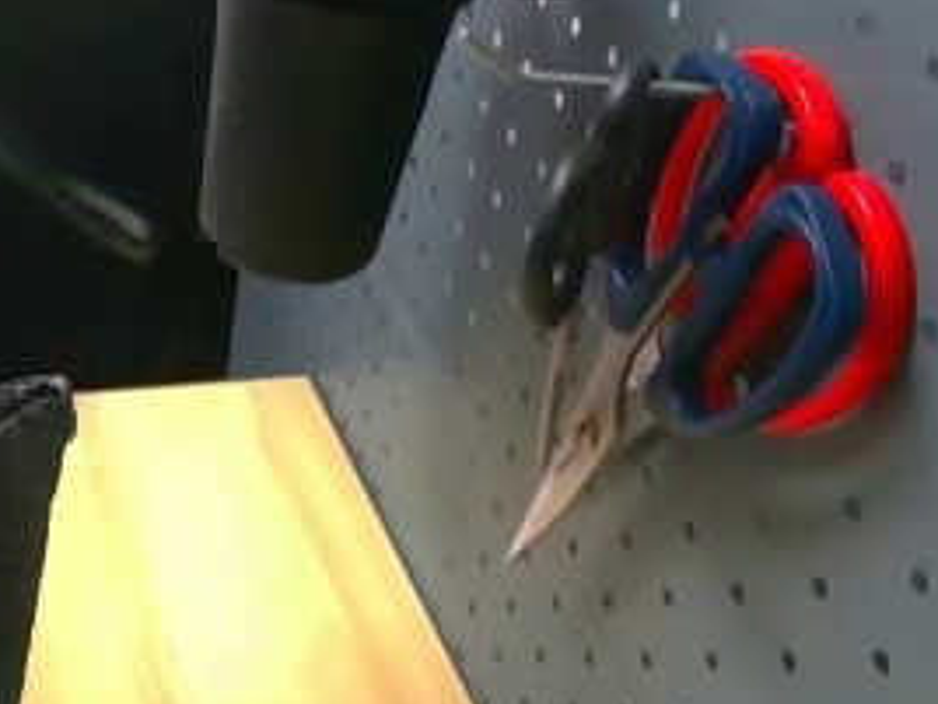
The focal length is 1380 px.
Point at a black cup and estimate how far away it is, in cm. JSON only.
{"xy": [327, 43], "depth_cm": 39.8}
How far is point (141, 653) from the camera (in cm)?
50.1
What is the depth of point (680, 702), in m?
0.374
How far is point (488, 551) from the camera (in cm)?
49.2
